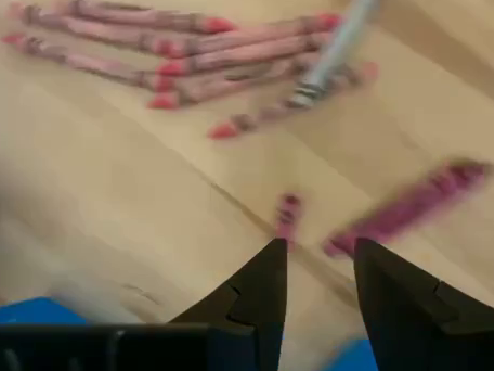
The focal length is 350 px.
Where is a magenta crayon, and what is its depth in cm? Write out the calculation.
Location: (456, 180)
Endpoints: (328, 254), (485, 163)
Size in the image = √((485 - 328)² + (254 - 163)²) = 181 px
True size ≈ 9.8 cm
Distance from the camera = focal length × true size / size in the image = 350 × 9.8 / 181 = 19.0 cm
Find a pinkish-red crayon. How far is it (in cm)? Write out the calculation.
Location: (114, 69)
Endpoints: (4, 37), (173, 88)
Size in the image = √((173 - 4)² + (88 - 37)²) = 177 px
True size ≈ 10.0 cm
Distance from the camera = focal length × true size / size in the image = 350 × 10.0 / 177 = 19.8 cm
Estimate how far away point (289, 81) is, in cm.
18.5
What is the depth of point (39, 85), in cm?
19.3
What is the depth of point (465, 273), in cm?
19.3
